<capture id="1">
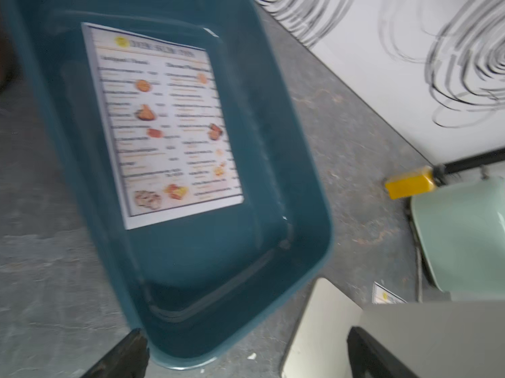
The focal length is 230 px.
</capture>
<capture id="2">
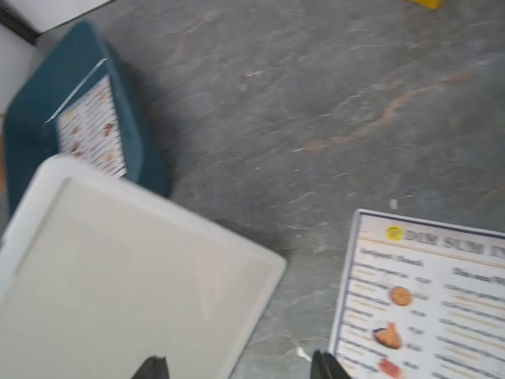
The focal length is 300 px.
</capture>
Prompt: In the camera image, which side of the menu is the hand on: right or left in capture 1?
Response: right

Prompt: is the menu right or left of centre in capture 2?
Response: right

